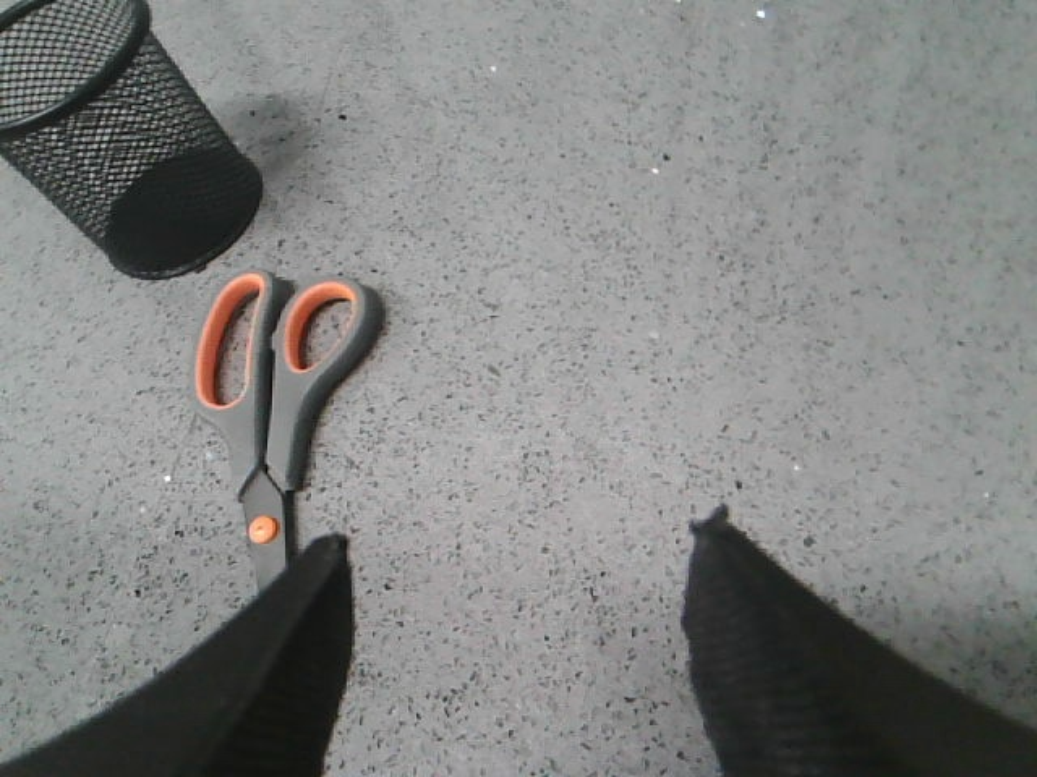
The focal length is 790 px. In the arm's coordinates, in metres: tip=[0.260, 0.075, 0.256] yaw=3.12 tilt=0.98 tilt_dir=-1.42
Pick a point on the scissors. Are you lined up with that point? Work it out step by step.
Scissors: at (268, 421)
Going straight down, the gripper lands at: (654, 741)
Offset right in the image ~ -0.134 m
Offset up in the image ~ 0.121 m
Image right, in the arm's axes = (cos(yaw), sin(yaw)) = (cos(3.12), sin(3.12)) = (-1.000, 0.022)
Image up, in the arm's axes = (-sin(yaw), cos(yaw)) = (-0.022, -1.000)
Move = offset right * image right + offset up * image up = -0.134 * (-1.000, 0.022) + 0.121 * (-0.022, -1.000) = (0.131, -0.124) m
Target = tip + move = (0.260, 0.075) + (0.131, -0.124) = (0.391, -0.049) m
Length of the move = sqrt(0.131**2 + (-0.124)**2) = 0.180 m
Lined up (within 0.02 m)? 0.180 >= 0.02, so no
